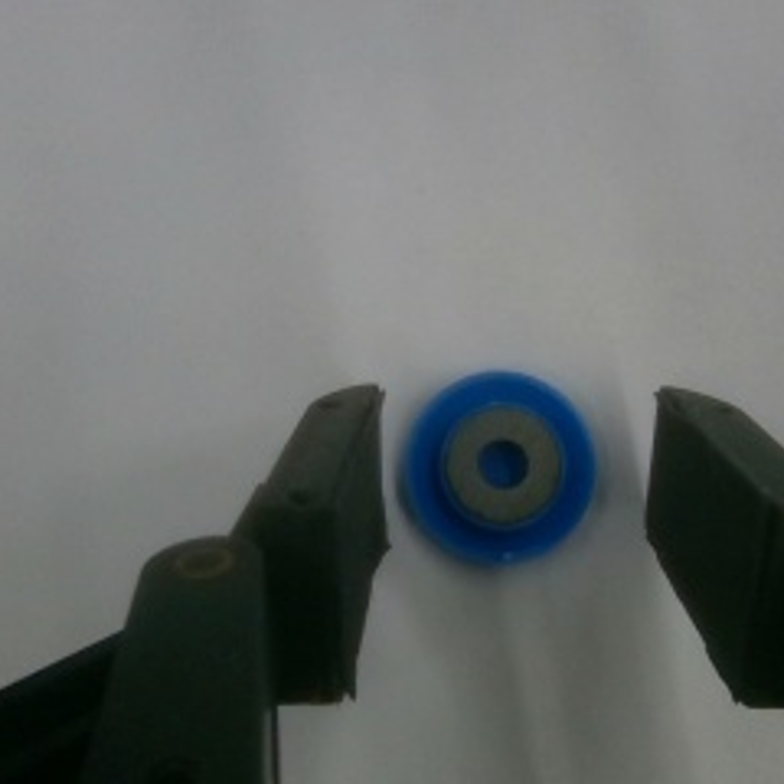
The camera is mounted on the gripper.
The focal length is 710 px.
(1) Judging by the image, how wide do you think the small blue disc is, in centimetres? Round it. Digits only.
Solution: 3
